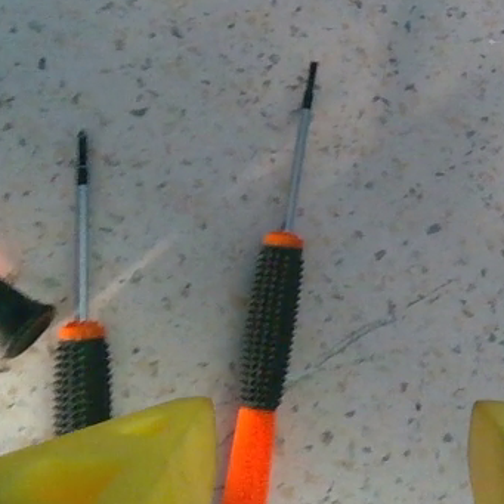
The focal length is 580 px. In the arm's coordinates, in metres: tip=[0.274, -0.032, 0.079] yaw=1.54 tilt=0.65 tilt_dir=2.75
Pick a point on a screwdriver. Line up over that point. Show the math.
Screwdriver: at (272, 302)
Going straight down, the gripper lands at: (285, 380)
Gap right in the image ≈ -0.005 m
Gap up in the image ≈ 0.021 m
Image right, in the arm's axes = (cos(yaw), sin(yaw)) = (cos(1.54), sin(1.54)) = (0.031, 1.000)
Image up, in the arm's axes = (-sin(yaw), cos(yaw)) = (-1.000, 0.031)
Move = gap right × image right + gap up × image up = -0.005 × (0.031, 1.000) + 0.021 × (-1.000, 0.031) = (-0.021, -0.004) m
Target = tip + move = (0.274, -0.032) + (-0.021, -0.004) = (0.253, -0.036) m
Distance to move = √((-0.021)² + (-0.004)²) = 0.021 m
Lined up before the move (within 0.02 m)? 0.021 ≥ 0.02, so no
